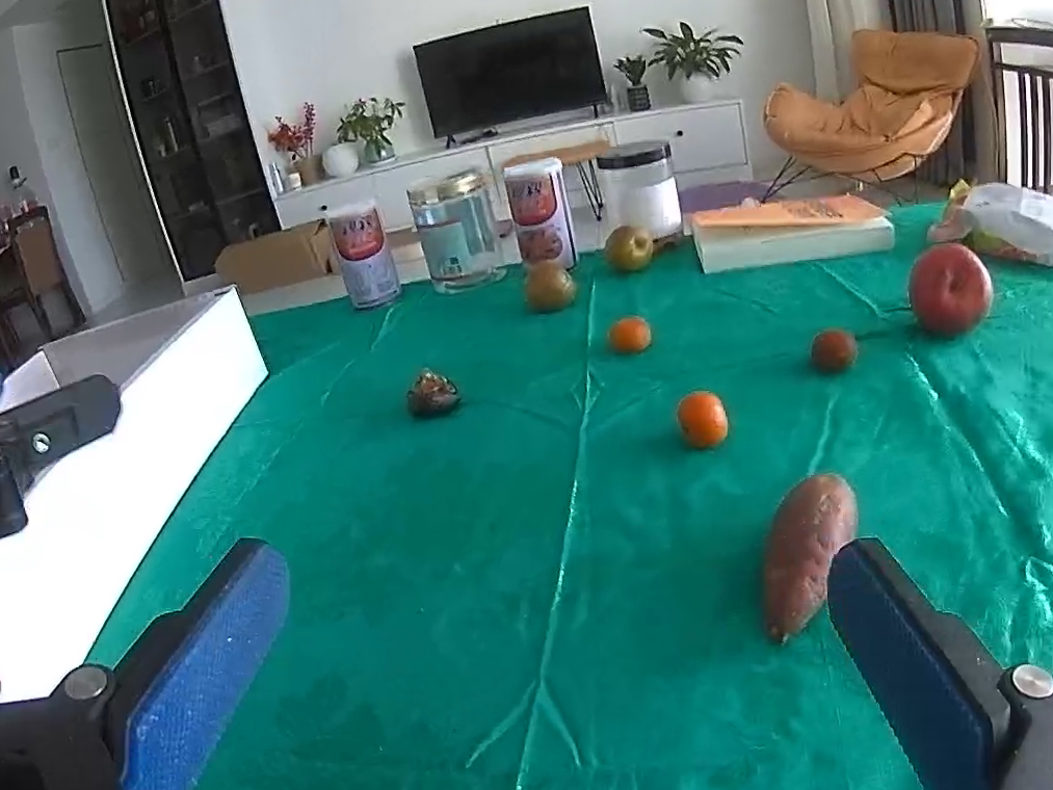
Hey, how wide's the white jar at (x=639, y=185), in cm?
Somewhere near 8 centimeters.

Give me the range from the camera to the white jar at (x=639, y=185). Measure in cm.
66 centimeters, roughly.

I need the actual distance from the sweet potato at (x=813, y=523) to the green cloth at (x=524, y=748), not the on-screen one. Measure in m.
About 0.15 meters, straight-line.

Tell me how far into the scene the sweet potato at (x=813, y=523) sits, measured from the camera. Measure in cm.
Estimated at 25 centimeters.

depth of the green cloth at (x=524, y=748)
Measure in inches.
Around 9 inches.

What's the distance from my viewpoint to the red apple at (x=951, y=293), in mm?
It's 393 millimeters away.

